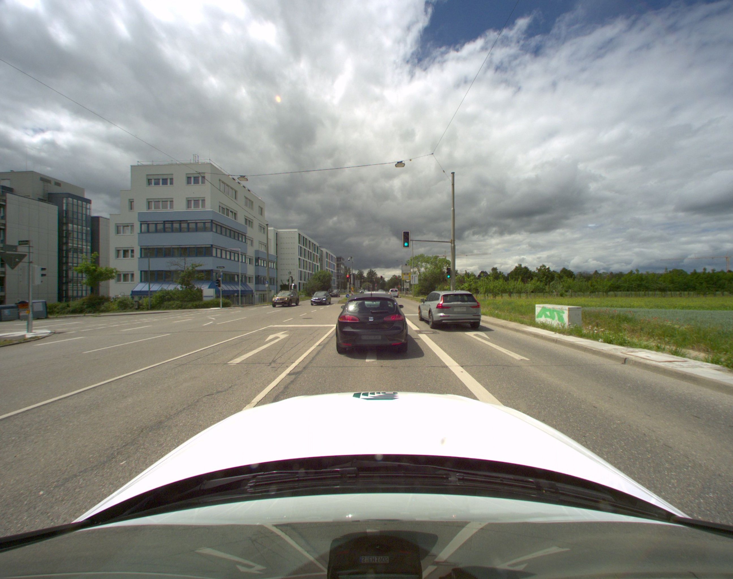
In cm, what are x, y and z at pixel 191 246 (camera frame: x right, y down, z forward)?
(-2663, -607, 4056)

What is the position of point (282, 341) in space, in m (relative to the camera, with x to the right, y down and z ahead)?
(-2.69, 1.59, 8.25)

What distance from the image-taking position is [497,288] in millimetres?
56837

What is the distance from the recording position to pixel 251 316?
1735 centimetres

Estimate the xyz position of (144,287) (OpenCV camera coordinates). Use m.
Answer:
(-33.20, -0.13, 40.13)

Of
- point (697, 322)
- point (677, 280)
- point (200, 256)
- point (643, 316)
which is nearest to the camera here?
point (697, 322)

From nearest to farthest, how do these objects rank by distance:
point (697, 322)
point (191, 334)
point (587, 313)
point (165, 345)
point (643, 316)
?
point (165, 345), point (191, 334), point (697, 322), point (643, 316), point (587, 313)

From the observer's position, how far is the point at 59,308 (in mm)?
31067

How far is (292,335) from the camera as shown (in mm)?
9385

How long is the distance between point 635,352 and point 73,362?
12.4 meters

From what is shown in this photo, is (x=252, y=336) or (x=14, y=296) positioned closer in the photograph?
(x=252, y=336)

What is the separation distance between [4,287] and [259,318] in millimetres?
53635

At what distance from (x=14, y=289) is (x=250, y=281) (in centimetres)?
3255

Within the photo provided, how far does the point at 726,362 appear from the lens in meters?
4.88

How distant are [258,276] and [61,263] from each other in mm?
32762

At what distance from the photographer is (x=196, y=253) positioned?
1598 inches

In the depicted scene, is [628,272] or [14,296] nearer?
[14,296]

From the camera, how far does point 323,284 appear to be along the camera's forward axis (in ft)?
196

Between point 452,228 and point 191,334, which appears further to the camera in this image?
point 452,228

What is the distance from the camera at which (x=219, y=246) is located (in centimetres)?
4206

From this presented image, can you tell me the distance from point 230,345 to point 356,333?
406 centimetres

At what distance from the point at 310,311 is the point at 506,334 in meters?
14.0

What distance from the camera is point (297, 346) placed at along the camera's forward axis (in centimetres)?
751
